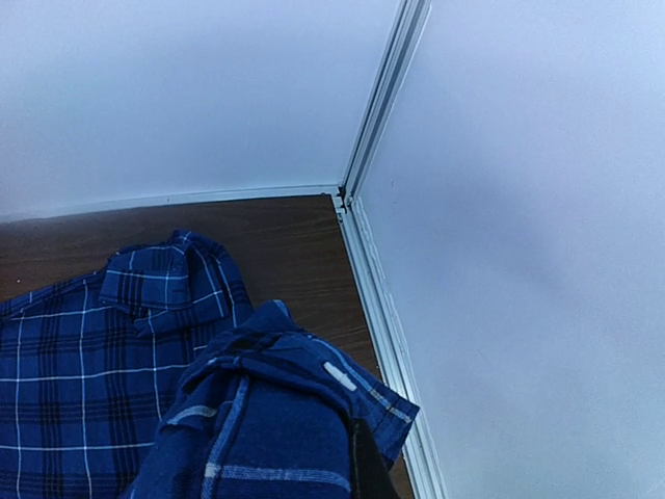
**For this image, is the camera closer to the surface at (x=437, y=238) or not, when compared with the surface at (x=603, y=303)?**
No

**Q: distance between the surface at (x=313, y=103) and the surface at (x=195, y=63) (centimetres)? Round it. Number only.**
20

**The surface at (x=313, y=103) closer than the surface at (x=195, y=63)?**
No

